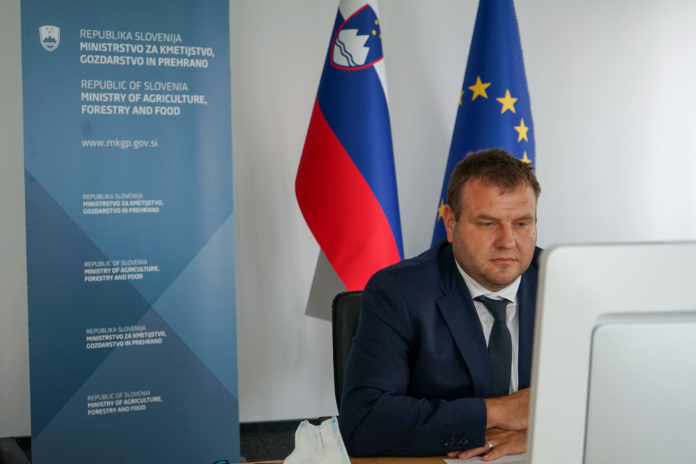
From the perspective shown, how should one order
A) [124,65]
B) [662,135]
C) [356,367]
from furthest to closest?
[662,135] > [124,65] > [356,367]

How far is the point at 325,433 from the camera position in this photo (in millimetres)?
1022

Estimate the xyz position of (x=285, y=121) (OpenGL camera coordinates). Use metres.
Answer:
(-0.35, 0.63, -3.32)

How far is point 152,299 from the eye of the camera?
2518 millimetres

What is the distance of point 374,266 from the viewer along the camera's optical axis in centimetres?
275

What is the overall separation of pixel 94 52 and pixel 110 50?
6 centimetres

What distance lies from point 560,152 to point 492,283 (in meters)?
2.33

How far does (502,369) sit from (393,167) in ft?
4.98

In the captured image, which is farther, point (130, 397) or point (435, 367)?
point (130, 397)

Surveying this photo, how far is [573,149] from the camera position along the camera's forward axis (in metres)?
3.63

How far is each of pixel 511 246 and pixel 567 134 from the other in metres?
2.35

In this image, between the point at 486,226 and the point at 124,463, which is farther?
the point at 124,463

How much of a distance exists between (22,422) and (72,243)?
136cm

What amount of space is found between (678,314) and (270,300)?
116 inches

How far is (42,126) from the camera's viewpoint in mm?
2383

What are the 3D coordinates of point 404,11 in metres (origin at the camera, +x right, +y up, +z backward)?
(0.32, 1.27, -3.38)

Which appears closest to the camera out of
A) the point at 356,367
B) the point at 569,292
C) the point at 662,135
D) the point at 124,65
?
the point at 569,292

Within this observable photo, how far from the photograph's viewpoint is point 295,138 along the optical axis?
11.0 ft

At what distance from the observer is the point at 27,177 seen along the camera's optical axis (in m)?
2.37

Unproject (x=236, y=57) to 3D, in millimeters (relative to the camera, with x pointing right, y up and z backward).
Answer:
(-621, 965, -3266)

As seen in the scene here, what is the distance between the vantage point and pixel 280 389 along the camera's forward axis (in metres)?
3.43

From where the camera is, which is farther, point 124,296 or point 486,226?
point 124,296

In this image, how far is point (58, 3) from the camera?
2.37m
